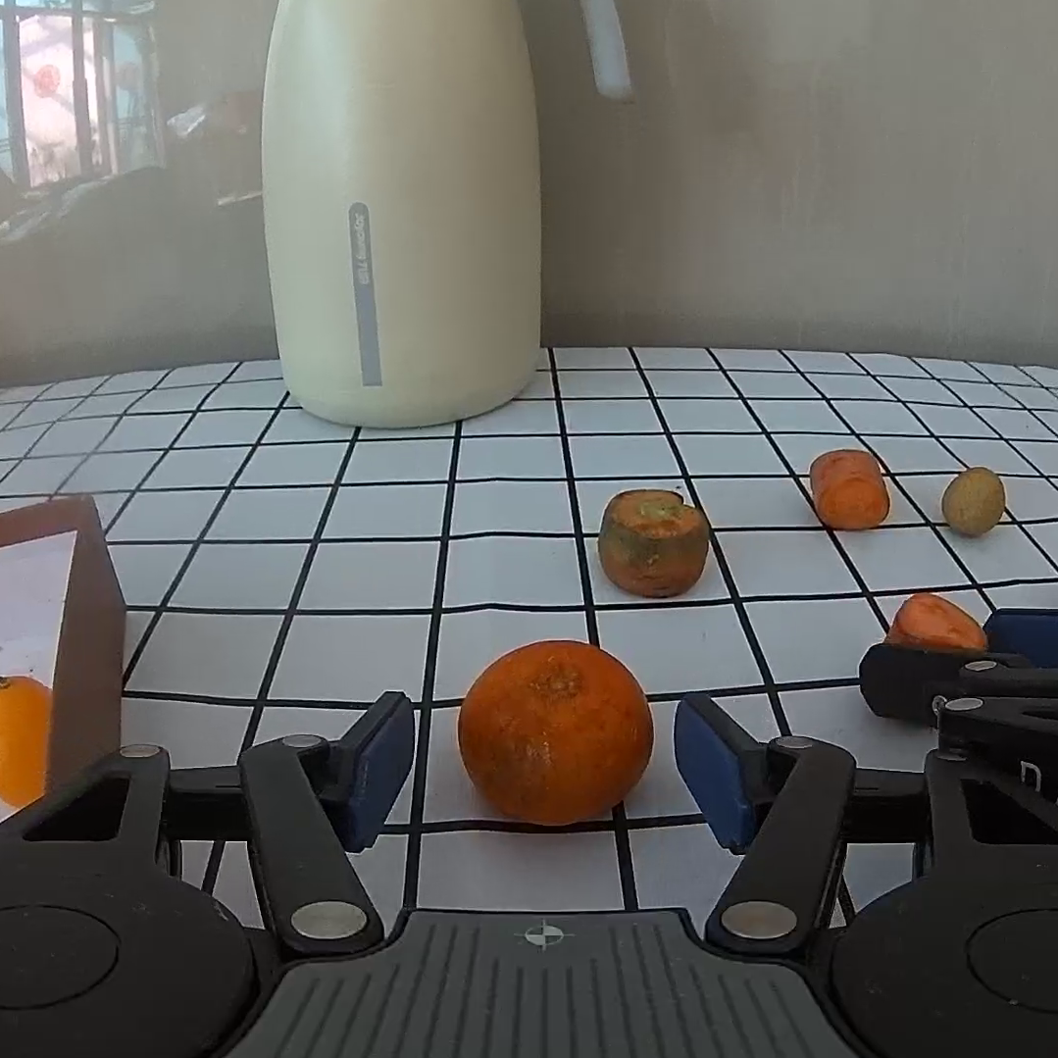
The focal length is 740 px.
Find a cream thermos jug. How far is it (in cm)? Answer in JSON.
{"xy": [400, 135], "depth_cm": 26.1}
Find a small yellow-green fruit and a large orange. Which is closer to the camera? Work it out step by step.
Small yellow-green fruit: pixel (973, 503), depth ≈ 24.7 cm
Large orange: pixel (553, 724), depth ≈ 14.3 cm
Depths: 14.3 < 24.7
Closer: large orange
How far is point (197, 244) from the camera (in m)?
0.41
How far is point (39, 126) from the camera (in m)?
0.35
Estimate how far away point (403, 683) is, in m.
0.20
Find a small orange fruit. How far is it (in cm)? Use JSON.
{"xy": [8, 729], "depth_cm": 13.3}
